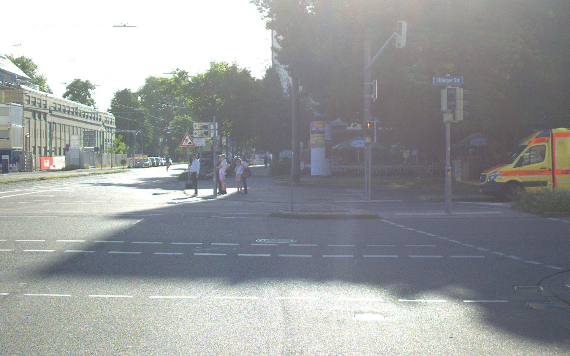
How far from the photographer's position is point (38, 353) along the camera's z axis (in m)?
8.07

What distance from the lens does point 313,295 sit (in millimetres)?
11839

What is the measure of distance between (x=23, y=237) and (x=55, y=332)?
10071mm

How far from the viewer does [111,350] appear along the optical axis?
27.1ft

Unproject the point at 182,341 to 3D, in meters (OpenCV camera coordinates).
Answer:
(-0.87, 1.43, 8.77)

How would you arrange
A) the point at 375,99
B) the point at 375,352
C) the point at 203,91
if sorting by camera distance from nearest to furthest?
the point at 375,352 < the point at 375,99 < the point at 203,91

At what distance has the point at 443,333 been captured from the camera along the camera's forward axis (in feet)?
31.1

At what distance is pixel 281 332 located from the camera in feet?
30.6

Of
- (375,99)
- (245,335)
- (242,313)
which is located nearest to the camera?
(245,335)

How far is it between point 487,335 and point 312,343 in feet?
6.04

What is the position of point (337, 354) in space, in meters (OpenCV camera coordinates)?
(0.45, 1.46, 8.30)

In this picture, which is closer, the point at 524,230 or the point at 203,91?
the point at 524,230

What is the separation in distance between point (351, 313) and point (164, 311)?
6.32ft

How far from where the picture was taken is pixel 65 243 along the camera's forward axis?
1772 centimetres

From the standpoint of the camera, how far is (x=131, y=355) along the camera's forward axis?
8115 mm

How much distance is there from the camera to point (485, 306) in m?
11.1

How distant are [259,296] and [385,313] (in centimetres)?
178

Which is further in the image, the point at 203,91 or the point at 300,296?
the point at 203,91

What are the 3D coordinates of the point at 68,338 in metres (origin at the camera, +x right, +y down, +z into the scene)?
(-1.85, 1.41, 8.79)

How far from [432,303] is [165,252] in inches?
252

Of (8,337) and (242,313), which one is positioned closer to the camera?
(8,337)

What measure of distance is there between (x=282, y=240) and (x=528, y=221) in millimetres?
6932

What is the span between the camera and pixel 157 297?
37.4ft
